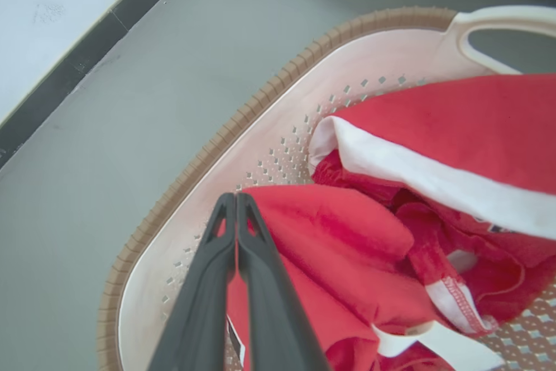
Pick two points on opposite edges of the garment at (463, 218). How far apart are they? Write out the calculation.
True size ≈ 17.3 cm
Edge pixels: (401, 91), (512, 317)
Size in the image = sqrt((512 - 401)^2 + (317 - 91)^2) = 252 px
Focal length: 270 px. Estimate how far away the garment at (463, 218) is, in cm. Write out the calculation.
Distance from the camera = focal length * true size / size in the image = 270 * 17.3 / 252 = 18.5 cm
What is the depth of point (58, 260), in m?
0.386
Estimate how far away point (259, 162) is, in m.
0.214
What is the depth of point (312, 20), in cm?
38.9
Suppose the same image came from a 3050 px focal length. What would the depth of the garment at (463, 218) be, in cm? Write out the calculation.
Distance from the camera = focal length * true size / size in the image = 3050 * 17.3 / 252 = 209.4 cm
